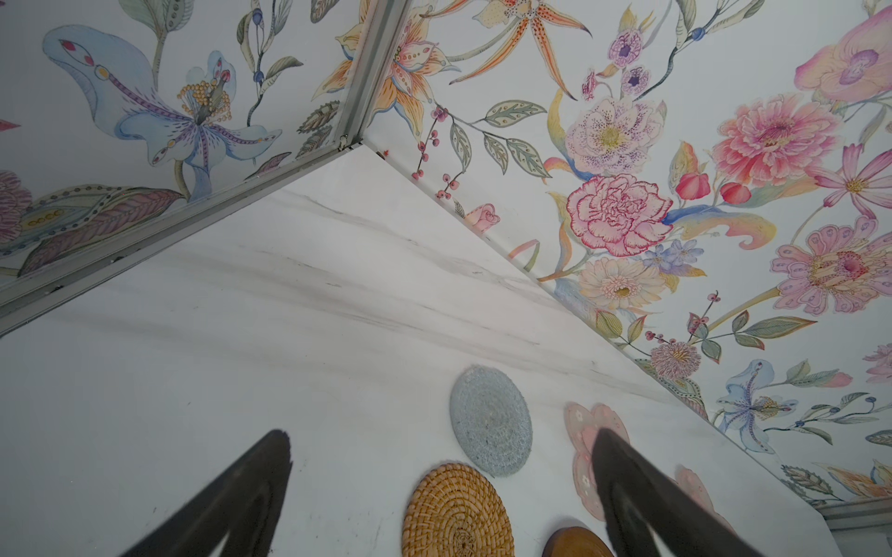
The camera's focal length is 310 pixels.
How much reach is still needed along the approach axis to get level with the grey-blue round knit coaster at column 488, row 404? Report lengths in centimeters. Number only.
18.7

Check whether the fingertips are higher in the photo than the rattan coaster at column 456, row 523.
yes

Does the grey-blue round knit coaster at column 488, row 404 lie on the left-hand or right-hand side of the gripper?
right

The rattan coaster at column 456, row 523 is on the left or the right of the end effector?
right

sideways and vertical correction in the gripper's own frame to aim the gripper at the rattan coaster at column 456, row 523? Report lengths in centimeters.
right 1.5, down 20.8

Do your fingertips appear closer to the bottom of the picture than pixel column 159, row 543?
no

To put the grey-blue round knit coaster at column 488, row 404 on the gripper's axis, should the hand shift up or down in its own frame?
down

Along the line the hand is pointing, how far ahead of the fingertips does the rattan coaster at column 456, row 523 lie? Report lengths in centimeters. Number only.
8.5

